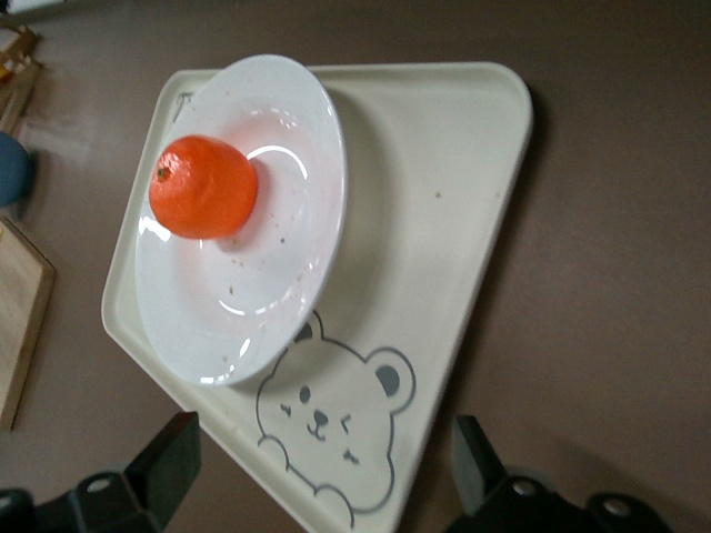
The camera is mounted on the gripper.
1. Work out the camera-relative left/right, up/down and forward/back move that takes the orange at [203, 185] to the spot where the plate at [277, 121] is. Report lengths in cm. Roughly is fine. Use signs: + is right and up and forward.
[4, 5, 2]
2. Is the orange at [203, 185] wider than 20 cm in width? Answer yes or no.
no
